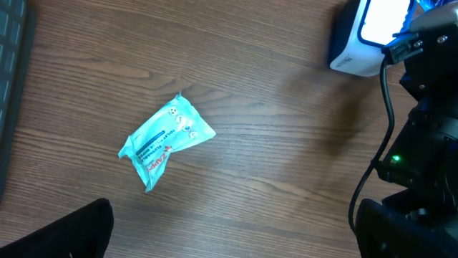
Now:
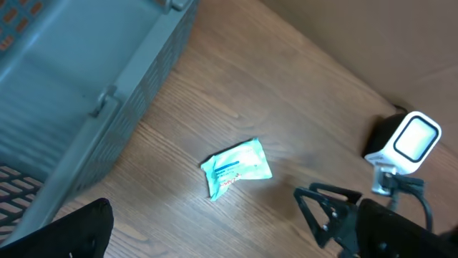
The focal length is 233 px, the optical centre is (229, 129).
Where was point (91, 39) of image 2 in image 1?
out of view
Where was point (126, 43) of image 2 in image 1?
out of view
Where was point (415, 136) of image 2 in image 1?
[384, 12]
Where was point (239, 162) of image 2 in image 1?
[164, 132]
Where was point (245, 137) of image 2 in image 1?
[167, 97]
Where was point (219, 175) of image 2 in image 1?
[143, 157]
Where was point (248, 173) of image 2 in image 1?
[181, 140]
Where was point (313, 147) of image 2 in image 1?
[262, 78]
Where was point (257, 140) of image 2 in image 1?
[180, 95]
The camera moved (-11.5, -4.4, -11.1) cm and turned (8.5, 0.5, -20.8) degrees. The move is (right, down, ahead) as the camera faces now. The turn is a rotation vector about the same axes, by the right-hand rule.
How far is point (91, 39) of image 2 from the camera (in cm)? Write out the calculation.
Match in image 1: out of view, so can't triangulate
Depth ≈ 42.7 cm
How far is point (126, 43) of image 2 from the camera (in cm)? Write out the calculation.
Match in image 1: out of view, so can't triangulate
Depth ≈ 44.0 cm
